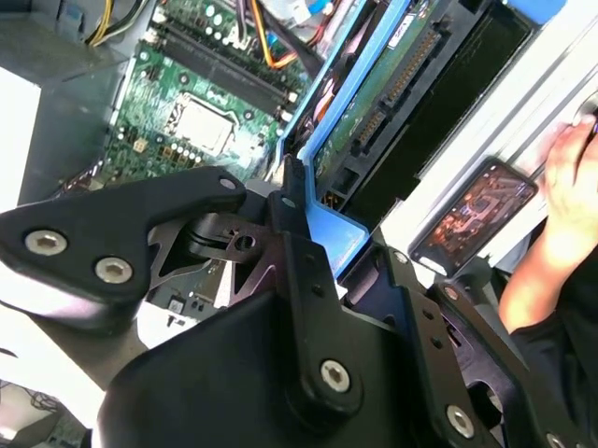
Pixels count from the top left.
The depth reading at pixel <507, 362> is 9.7 cm.
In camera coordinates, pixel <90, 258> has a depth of 6.6 cm.
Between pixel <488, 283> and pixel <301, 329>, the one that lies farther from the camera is pixel <488, 283>.
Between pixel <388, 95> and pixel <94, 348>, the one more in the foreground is pixel <94, 348>.
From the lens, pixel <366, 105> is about 12.8 cm away.
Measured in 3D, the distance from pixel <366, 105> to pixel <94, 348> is 10.7 cm.
